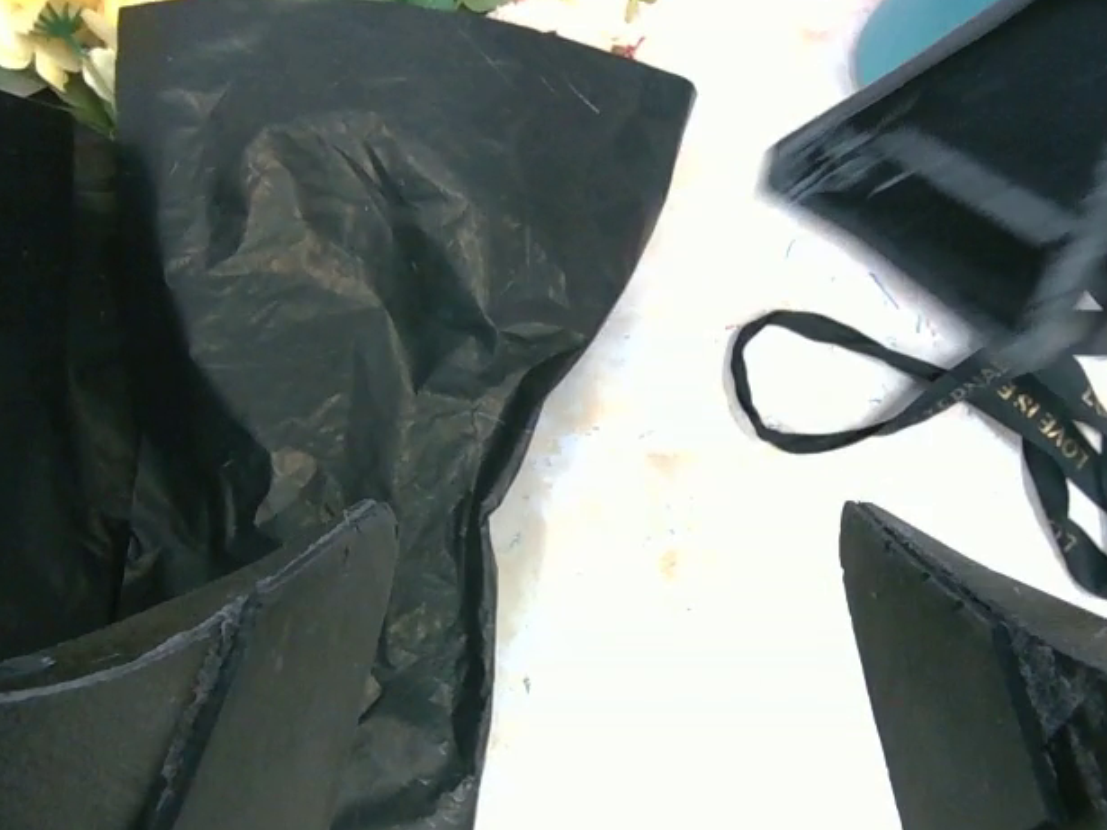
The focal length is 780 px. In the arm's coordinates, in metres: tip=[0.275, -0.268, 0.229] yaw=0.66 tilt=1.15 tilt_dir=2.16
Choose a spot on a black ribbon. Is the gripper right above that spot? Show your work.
Black ribbon: pixel (1037, 402)
Going straight down, the gripper lands at: (535, 589)
Offset right in the image ~ 0.261 m
Offset up in the image ~ 0.098 m
Image right, in the arm's axes = (cos(yaw), sin(yaw)) = (cos(0.66), sin(0.66)) = (0.790, 0.613)
Image up, in the arm's axes = (-sin(yaw), cos(yaw)) = (-0.613, 0.790)
Move = offset right * image right + offset up * image up = 0.261 * (0.790, 0.613) + 0.098 * (-0.613, 0.790) = (0.146, 0.237) m
Target = tip + move = (0.275, -0.268) + (0.146, 0.237) = (0.421, -0.031) m
Length of the move = sqrt(0.146**2 + 0.237**2) = 0.278 m
Lined up (within 0.02 m)? 0.278 >= 0.02, so no
